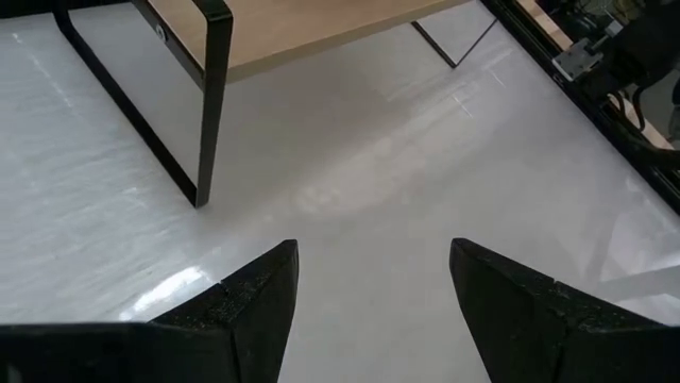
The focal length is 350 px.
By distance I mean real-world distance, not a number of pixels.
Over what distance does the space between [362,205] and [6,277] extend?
10.53 inches

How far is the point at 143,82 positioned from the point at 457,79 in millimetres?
406

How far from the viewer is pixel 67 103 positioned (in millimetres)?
274

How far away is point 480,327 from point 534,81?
2.087 feet

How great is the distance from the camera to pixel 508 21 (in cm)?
64.8

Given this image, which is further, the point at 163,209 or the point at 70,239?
the point at 163,209

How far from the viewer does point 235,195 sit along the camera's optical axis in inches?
11.67

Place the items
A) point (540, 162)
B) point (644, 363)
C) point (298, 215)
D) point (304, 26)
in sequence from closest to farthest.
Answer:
point (644, 363), point (304, 26), point (298, 215), point (540, 162)

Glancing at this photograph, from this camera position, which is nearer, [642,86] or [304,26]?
[304,26]

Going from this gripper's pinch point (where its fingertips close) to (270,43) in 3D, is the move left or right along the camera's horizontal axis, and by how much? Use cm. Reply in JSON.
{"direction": "left", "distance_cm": 4.9}

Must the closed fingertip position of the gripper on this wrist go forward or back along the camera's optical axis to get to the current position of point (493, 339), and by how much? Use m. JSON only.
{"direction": "back", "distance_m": 0.029}

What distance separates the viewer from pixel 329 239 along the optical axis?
1.028 ft

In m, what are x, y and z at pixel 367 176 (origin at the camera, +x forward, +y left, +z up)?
(0.361, -0.025, 0.021)

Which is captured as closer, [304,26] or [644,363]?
[644,363]

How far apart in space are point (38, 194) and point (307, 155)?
0.211 metres

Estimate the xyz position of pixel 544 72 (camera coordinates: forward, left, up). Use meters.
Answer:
(0.624, -0.369, 0.225)

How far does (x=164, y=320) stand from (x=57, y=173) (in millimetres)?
263

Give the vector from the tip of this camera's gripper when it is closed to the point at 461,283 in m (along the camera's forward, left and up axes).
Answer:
(-0.014, -0.023, -0.005)

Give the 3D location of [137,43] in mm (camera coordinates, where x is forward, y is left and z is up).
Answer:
(322, 194, 144)

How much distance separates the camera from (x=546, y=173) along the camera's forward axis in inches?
19.27

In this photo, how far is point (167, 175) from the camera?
28.0 cm

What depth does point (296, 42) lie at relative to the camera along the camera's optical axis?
7.44 inches

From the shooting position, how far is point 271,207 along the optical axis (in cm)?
30.5

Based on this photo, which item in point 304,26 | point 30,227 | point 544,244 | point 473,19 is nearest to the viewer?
point 304,26

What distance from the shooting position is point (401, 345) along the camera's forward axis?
0.973 feet

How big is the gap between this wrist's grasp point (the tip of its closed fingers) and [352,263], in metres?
0.207

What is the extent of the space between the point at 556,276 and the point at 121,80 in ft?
1.647
